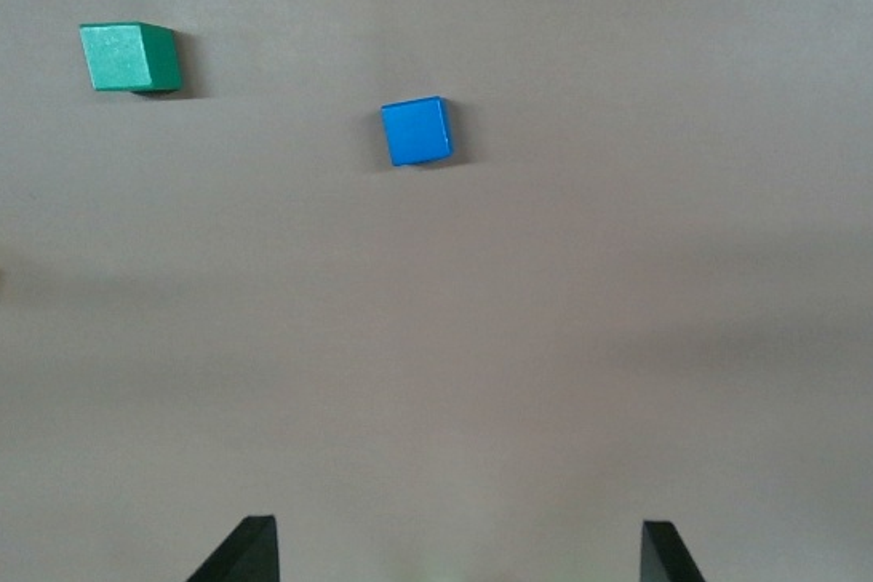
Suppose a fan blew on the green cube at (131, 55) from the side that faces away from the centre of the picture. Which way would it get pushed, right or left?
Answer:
right
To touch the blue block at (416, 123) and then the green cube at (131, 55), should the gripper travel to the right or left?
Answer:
left
